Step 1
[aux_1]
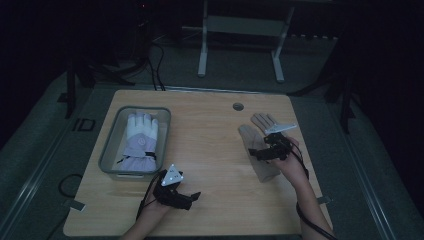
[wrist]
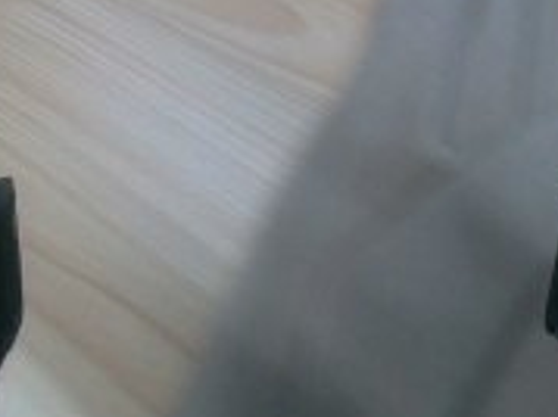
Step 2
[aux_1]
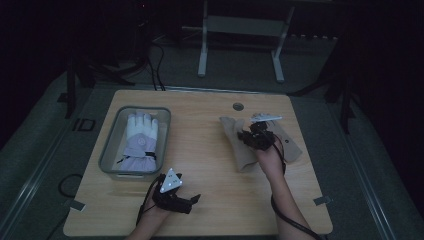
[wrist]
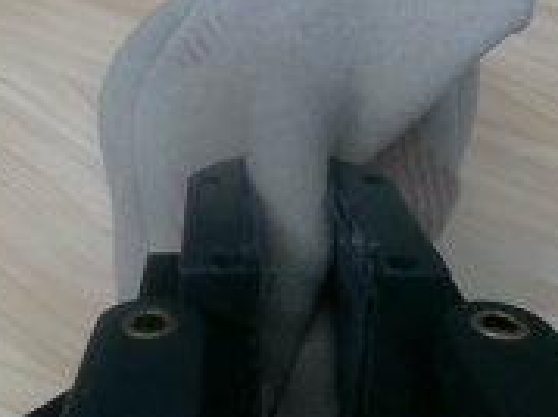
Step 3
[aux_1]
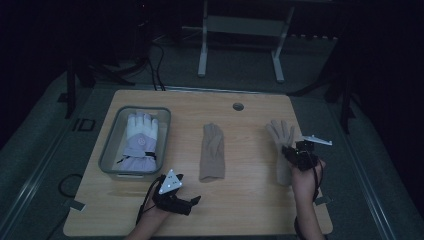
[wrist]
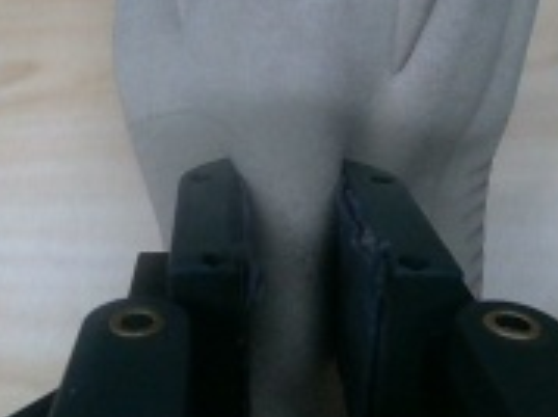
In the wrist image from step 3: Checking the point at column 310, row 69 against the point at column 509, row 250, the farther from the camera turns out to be the point at column 509, row 250.
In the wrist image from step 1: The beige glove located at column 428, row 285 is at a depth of 6.2 inches.
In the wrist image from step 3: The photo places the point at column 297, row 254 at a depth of 4.0 inches.
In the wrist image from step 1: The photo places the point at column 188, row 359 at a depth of 6.4 inches.
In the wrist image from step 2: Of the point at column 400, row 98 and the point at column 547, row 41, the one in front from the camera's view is the point at column 400, row 98.
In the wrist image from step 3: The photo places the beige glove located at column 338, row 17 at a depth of 5.0 inches.
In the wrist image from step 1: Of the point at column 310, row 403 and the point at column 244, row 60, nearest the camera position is the point at column 310, row 403.
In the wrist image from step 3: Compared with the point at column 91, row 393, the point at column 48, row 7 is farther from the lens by 7.4 inches.
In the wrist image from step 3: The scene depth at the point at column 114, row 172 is 8.3 inches.
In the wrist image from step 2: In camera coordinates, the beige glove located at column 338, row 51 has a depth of 4.0 inches.
